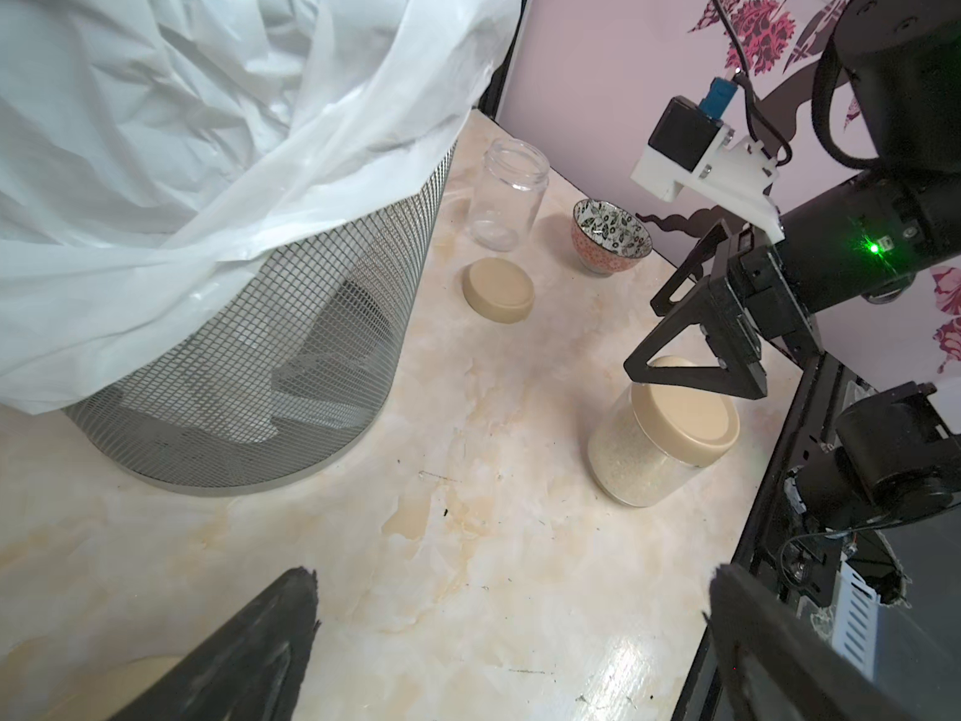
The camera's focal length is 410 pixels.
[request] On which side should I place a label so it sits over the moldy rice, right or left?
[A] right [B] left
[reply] A
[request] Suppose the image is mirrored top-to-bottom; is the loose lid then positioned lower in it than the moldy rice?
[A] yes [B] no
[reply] A
